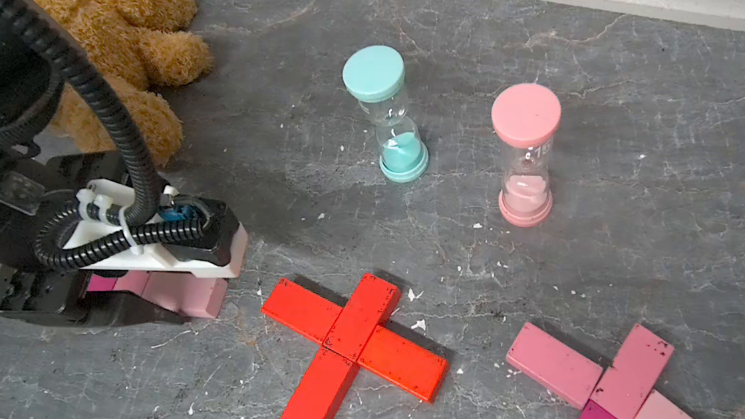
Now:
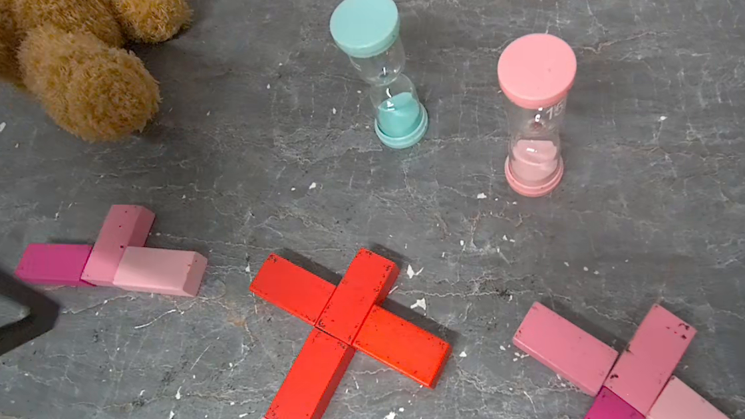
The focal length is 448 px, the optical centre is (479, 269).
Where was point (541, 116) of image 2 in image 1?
[530, 154]
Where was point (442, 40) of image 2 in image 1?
[442, 85]
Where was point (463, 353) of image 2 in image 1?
[460, 370]
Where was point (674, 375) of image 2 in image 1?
[655, 389]
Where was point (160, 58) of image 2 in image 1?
[181, 100]
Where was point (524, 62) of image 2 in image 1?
[514, 108]
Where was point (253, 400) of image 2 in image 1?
[262, 415]
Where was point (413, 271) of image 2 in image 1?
[414, 295]
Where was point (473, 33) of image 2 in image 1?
[470, 80]
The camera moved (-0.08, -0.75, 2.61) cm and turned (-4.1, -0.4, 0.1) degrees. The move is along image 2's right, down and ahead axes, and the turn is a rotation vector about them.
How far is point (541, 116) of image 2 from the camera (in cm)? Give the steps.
Match in image 1: (530, 154)
Lens distortion: small, but non-square pixels can throw off triangulation
Depth ≈ 26.1 cm
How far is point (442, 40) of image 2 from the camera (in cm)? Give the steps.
Match in image 1: (442, 85)
Lens distortion: small, but non-square pixels can throw off triangulation
Depth ≈ 39.8 cm
